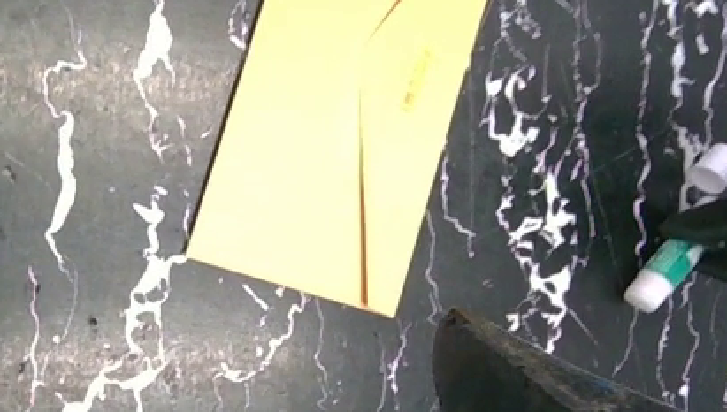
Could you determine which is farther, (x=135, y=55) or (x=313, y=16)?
(x=313, y=16)

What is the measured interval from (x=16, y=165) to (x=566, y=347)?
0.30 m

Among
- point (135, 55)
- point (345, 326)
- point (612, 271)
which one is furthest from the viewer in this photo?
point (612, 271)

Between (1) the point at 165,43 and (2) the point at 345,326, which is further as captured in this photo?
(2) the point at 345,326

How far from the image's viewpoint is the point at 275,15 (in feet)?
1.09

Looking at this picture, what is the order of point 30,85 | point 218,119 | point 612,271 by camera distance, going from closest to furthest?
point 30,85
point 218,119
point 612,271

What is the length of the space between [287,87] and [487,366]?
23.2cm

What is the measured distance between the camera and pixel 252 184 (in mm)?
333

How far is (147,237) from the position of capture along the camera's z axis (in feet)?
1.02

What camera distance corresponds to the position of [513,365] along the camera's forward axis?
0.12 metres

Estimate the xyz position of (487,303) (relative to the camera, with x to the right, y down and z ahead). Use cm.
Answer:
(6.1, 5.0, 40.9)

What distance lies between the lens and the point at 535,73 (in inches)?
16.28

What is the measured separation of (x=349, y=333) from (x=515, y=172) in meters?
0.12

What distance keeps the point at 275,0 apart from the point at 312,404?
7.27 inches

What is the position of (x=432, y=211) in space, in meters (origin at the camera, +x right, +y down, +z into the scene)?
(0.032, 0.003, 0.386)

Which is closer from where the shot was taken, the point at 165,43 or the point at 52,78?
the point at 52,78

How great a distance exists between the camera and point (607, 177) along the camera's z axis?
0.45m

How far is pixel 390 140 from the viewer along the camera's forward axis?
0.37 metres

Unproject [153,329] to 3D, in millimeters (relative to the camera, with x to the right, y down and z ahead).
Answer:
(-90, 53, 316)

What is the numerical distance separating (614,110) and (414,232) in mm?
142

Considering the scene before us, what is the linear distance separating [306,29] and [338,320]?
0.442ft

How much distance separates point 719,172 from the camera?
18.18 inches

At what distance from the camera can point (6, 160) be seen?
0.918ft
